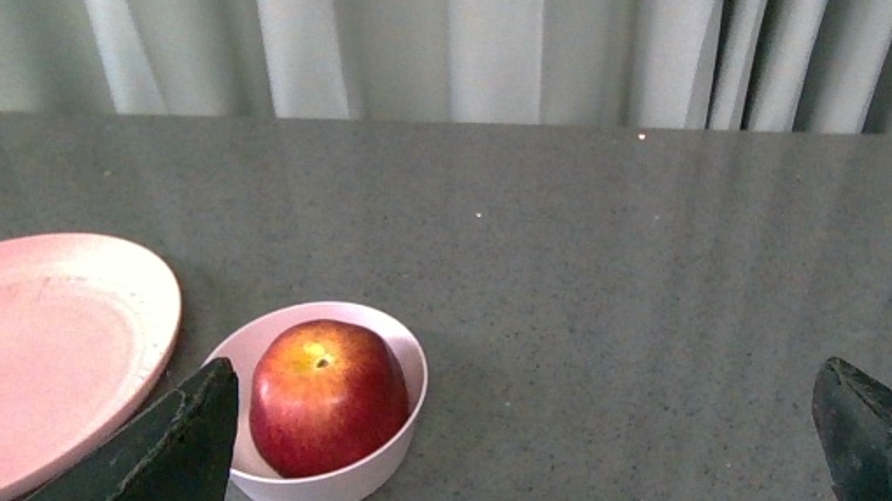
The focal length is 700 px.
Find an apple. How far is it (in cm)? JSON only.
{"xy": [330, 402], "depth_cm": 33.6}
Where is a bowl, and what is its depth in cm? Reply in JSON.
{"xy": [330, 493], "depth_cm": 34.0}
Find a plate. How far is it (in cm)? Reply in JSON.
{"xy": [41, 335], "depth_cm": 46.2}
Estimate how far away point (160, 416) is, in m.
0.084
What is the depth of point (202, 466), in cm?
8.7
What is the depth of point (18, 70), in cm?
77.5
